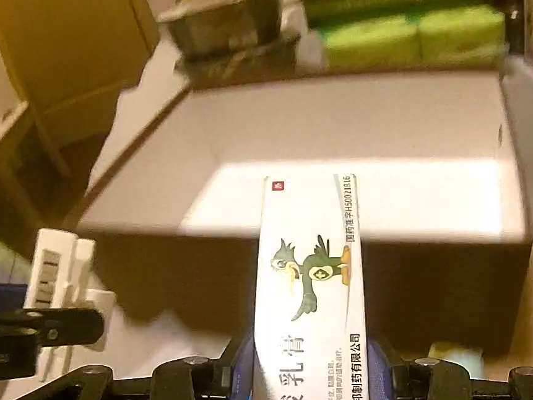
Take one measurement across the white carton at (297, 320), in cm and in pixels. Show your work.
Real span ≈ 3.3 cm
Edges: (254, 320), (364, 320)
Apparent span = 364 − 254 = 110 px
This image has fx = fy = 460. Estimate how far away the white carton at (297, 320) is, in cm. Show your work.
Depth = focal length × real span ÷ apparent span = 460 × 3.3 ÷ 110 = 13.8 cm
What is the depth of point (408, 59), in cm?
59.8
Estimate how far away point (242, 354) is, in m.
0.115
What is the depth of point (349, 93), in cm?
46.1
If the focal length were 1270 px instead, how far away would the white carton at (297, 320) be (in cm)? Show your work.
Depth = focal length × real span ÷ apparent span = 1270 × 3.3 ÷ 110 = 38.1 cm
